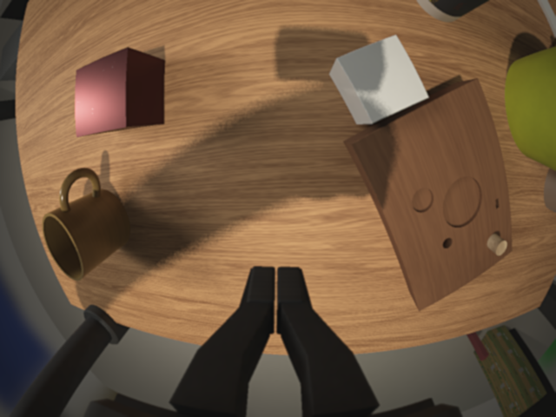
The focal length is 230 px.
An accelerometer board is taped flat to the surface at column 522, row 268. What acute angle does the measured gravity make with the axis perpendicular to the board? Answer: 0°
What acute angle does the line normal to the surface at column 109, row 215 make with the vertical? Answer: 90°
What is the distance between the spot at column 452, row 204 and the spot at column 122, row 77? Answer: 271 mm
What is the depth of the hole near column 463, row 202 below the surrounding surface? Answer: 4 mm
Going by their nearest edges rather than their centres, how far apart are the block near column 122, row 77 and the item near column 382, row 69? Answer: 144 mm
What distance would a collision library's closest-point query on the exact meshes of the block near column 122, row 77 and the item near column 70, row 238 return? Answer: 33 mm
